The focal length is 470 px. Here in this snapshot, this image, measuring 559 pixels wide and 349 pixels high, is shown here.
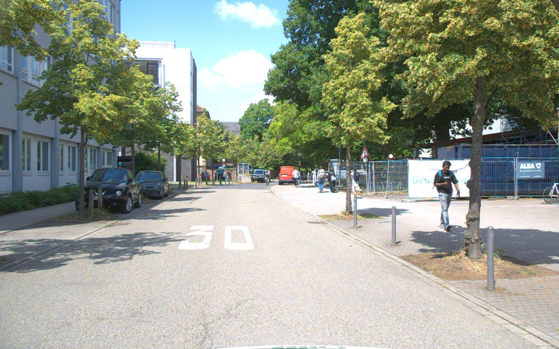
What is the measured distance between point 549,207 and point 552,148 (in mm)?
7703

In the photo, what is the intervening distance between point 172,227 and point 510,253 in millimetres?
8353

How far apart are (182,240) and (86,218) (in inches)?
235

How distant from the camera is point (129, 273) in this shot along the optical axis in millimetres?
6925

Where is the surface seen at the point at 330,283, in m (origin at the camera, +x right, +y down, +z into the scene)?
(0.65, 1.49, 6.56)

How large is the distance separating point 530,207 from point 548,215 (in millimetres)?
3424

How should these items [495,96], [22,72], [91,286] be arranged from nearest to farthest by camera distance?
[91,286] → [495,96] → [22,72]

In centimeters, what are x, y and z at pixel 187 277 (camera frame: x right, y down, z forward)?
(-140, 145, 679)

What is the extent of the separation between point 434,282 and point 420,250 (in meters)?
2.46

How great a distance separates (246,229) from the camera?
40.5ft

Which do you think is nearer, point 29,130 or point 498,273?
point 498,273

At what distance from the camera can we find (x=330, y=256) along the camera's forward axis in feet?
28.3

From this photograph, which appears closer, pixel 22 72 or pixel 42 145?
pixel 22 72

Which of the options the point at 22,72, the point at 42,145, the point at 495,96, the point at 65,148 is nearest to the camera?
the point at 495,96

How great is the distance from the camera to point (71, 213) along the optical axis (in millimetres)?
16911

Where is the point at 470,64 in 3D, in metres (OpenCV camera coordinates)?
(2.60, -1.43, 6.55)

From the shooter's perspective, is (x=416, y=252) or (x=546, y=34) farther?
(x=416, y=252)

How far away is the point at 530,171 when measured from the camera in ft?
78.8

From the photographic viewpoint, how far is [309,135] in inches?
2064

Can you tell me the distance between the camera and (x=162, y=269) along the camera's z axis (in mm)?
7266

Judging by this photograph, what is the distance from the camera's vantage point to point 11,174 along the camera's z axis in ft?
68.3

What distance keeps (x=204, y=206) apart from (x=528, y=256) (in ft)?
46.1

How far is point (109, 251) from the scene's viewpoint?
29.5 ft
